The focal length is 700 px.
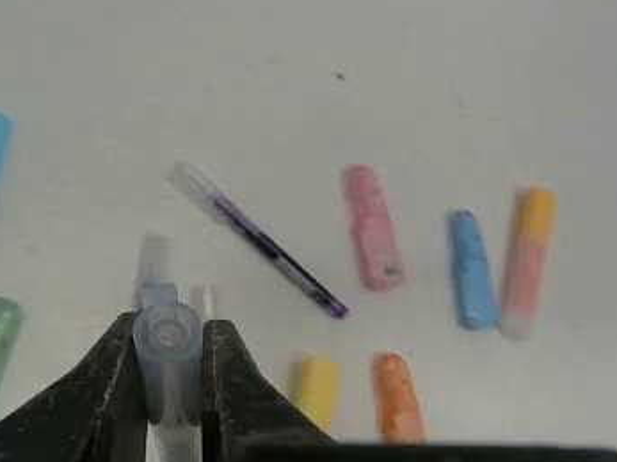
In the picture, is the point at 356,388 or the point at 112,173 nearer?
the point at 112,173

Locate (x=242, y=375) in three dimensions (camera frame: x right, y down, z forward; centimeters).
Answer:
(-1.0, 2.2, 10.6)

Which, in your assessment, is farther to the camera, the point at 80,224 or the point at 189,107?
the point at 189,107

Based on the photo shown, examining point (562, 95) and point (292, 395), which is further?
point (562, 95)

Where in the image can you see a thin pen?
(176, 454)

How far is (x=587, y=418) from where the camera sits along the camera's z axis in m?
0.558

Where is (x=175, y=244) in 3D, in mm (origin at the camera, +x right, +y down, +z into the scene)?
(-79, 8, 408)

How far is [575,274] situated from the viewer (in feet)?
1.930

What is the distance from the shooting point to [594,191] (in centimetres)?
62.5

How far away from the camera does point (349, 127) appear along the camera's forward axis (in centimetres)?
50.0

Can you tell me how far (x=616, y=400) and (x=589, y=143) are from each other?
216 millimetres

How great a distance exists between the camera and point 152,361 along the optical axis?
0.412 ft

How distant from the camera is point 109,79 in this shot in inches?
16.13

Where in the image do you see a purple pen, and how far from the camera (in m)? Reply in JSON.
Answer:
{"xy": [262, 240], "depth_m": 0.434}

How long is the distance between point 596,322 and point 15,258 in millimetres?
451

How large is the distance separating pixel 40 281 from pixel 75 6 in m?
0.170

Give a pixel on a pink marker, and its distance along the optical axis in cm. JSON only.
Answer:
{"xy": [370, 226], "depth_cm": 47.5}

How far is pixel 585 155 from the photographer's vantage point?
63.0 cm

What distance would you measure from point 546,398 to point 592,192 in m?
0.187

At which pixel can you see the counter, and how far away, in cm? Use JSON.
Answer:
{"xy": [182, 0], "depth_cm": 45.1}

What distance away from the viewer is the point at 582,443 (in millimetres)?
548
